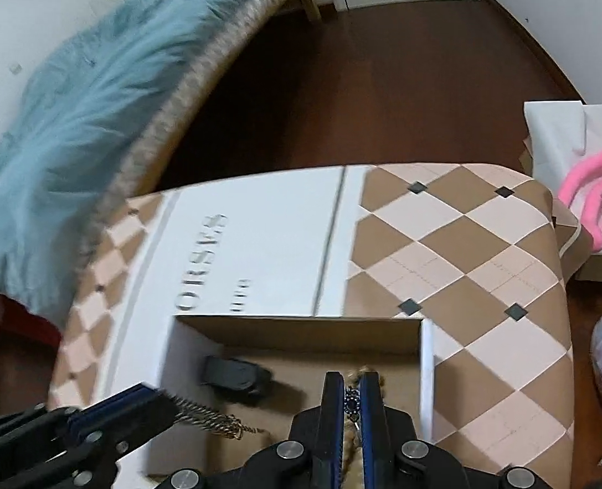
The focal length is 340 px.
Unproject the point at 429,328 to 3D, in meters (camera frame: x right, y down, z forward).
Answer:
(0.067, 0.044, 0.167)

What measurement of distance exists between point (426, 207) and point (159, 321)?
28.8 centimetres

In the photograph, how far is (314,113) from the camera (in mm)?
1219

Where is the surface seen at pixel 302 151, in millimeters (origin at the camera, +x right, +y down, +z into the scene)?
(0, -307, 1105)

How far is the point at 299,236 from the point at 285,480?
266 millimetres

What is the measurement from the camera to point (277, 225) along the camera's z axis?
0.342 meters

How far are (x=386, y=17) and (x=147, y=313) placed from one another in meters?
2.000

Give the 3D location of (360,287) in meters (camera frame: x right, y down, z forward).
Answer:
(0.048, 0.035, 0.274)

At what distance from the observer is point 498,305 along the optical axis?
22.4cm

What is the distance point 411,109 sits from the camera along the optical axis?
3.509 ft

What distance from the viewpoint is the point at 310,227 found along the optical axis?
326mm

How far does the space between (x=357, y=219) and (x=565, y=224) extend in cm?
23.0

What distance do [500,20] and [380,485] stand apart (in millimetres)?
2121

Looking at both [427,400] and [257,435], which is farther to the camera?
[257,435]

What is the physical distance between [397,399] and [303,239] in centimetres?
16.8

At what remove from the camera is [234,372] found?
0.211 meters

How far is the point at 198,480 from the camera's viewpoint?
0.063m

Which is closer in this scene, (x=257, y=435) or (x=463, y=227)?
(x=257, y=435)

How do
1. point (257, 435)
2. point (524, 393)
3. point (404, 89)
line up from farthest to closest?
point (404, 89) > point (257, 435) > point (524, 393)

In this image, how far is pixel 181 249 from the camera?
0.374 metres

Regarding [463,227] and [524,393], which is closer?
[524,393]

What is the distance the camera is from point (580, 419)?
429mm

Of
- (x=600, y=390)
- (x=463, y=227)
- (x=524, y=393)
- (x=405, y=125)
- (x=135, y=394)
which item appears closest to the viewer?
(x=135, y=394)
